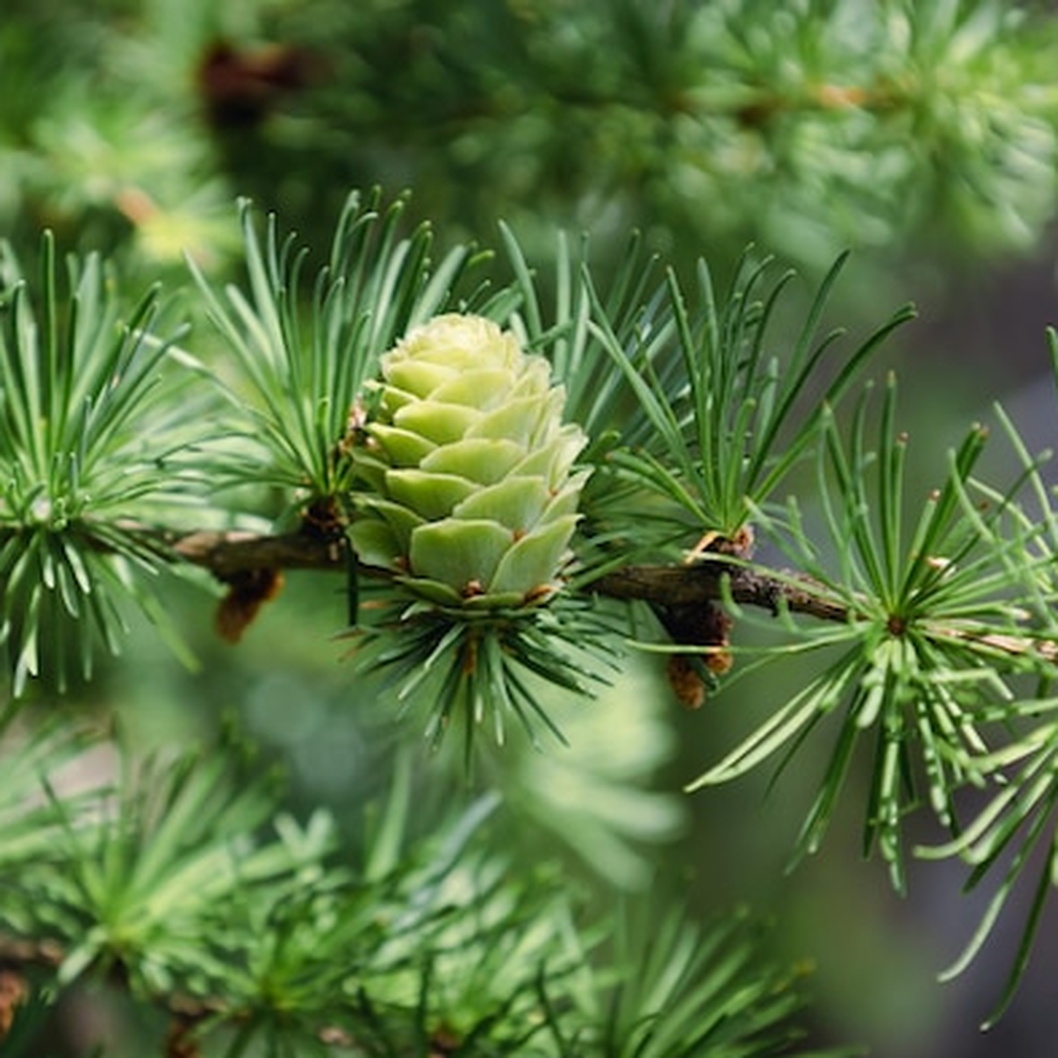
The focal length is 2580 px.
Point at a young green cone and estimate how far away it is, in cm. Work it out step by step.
Pixel: (467, 469)
Opposite edges: (456, 316), (480, 609)
Size in pixels = √((480 − 456)² + (609 − 316)²) = 294 px
Actual size ≈ 2.7 cm
Depth = focal length × actual size / size in pixels = 2580 × 2.7 / 294 = 23.7 cm
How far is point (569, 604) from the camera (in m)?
0.240
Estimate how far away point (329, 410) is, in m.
0.247
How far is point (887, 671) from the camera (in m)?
0.233
